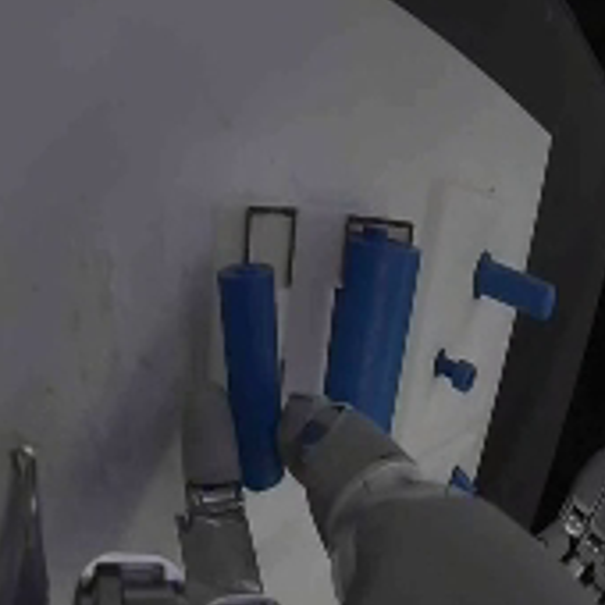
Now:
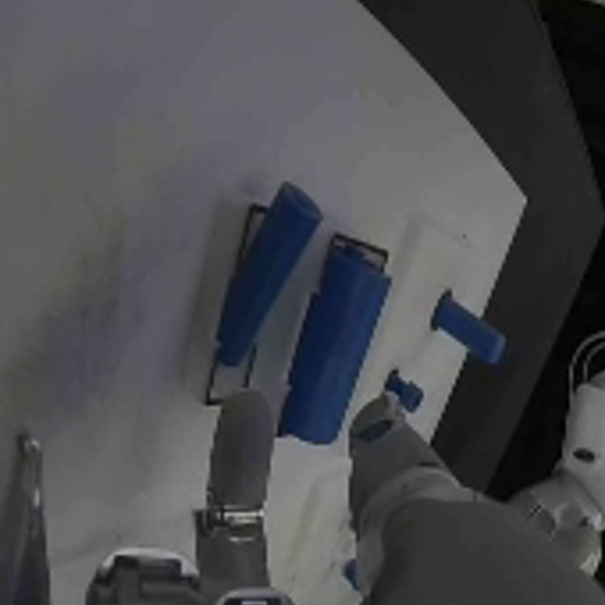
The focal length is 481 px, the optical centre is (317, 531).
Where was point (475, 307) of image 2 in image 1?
[516, 263]
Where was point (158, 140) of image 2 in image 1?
[137, 164]
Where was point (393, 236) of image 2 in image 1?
[415, 206]
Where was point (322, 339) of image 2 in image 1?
[354, 334]
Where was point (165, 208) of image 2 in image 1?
[158, 234]
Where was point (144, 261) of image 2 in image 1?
[145, 296]
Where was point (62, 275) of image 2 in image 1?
[58, 333]
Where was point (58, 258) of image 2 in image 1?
[50, 315]
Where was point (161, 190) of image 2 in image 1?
[151, 216]
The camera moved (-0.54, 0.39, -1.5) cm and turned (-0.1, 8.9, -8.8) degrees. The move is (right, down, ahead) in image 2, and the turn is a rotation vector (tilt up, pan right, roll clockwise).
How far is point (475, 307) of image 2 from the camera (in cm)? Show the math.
Same point in image 1: (516, 263)
Lens distortion: too large to triangulate
Depth ~ 33.2 cm
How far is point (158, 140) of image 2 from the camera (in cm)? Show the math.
Same point in image 1: (137, 164)
Lens distortion: too large to triangulate
Depth ~ 10.9 cm
